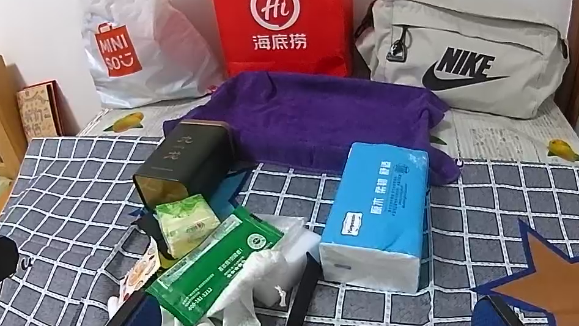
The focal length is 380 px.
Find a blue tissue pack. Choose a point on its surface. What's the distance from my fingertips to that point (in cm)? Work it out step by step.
Where the fingertips would meet: at (318, 292), depth ≈ 12.9 cm
Blue tissue pack: at (373, 229), depth ≈ 32.2 cm
Forward = object depth − fingertip depth = 32.2 − 12.9 = 19.3 cm
Right of the fingertips ≈ 4.9 cm
Down from the fingertips ≈ -0.1 cm
Straight-line distance = √(forward² + right² + down²) = √(19.3² + 4.9² + (-0.1)²) = 19.9 cm
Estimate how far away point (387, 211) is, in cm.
33.6
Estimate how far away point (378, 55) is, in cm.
60.7
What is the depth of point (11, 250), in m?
0.128
